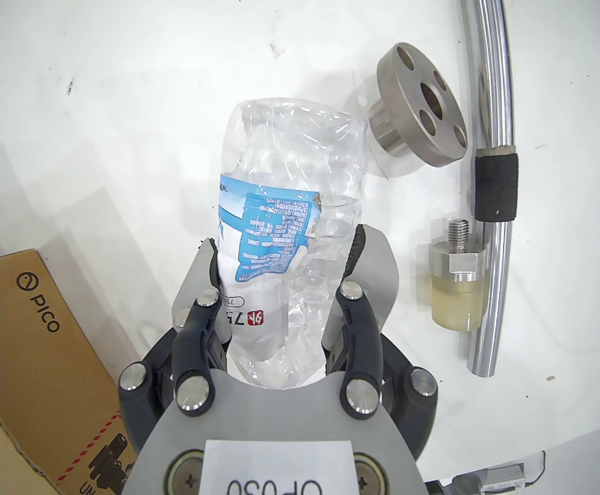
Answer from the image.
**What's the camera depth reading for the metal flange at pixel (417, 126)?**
That's 0.079 meters.

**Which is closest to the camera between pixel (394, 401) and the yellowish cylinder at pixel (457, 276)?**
Pixel (394, 401) is closer.

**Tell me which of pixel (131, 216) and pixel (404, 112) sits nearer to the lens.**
The closer one is pixel (404, 112).

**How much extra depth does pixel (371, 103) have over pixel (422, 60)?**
About 0.029 meters further away.

